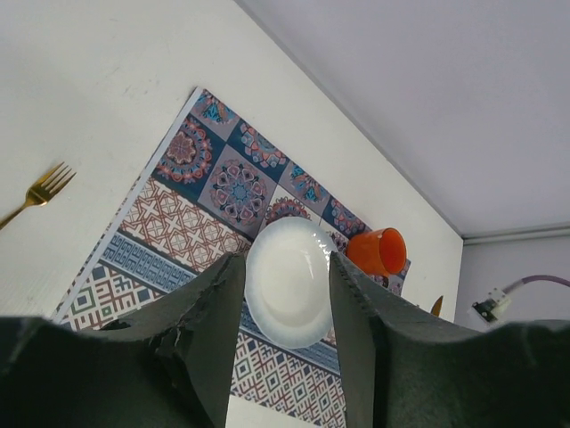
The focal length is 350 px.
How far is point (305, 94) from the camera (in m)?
0.707
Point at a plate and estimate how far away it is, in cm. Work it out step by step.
Pixel: (288, 298)
Edge pixels: (286, 347), (293, 218)
Apparent size = √((293 - 286)² + (347 - 218)²) = 129 px
True size ≈ 20.3 cm
Distance from the camera = focal length × true size / apparent size = 350 × 20.3 / 129 = 55.1 cm
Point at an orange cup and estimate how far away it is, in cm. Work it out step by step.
Pixel: (377, 251)
Edge pixels: (372, 231), (381, 275)
Apparent size = √((381 - 372)² + (275 - 231)²) = 45 px
True size ≈ 8.4 cm
Distance from the camera = focal length × true size / apparent size = 350 × 8.4 / 45 = 65.3 cm
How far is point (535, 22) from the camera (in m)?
0.532
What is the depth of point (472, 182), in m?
0.869
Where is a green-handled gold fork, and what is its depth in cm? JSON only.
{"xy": [48, 185], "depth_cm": 40.4}
